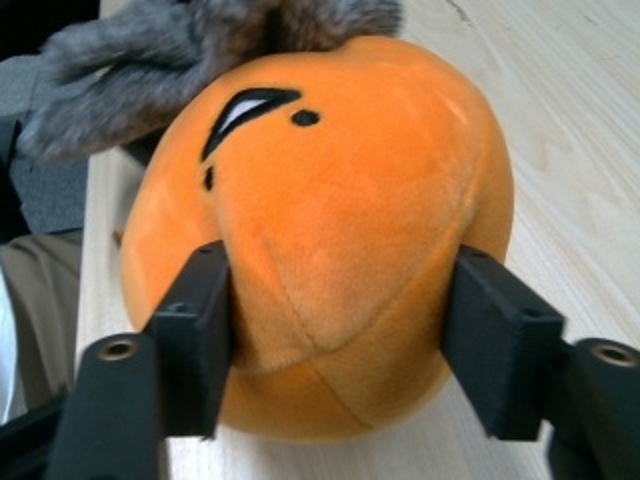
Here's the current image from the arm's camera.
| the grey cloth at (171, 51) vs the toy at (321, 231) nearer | The toy. |
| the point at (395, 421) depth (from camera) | 9.4 cm. |
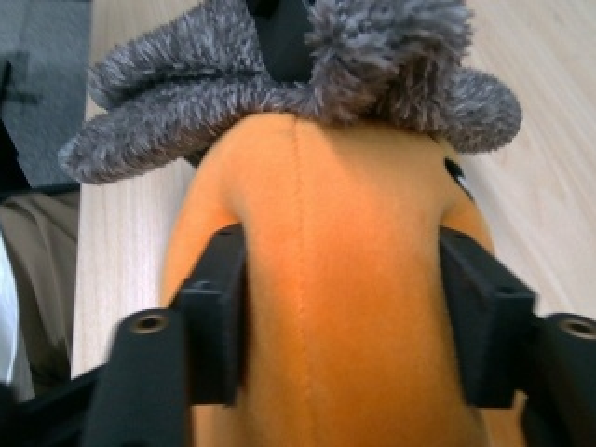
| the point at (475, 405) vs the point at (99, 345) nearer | The point at (475, 405). |
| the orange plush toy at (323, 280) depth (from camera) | 7.7 cm. |
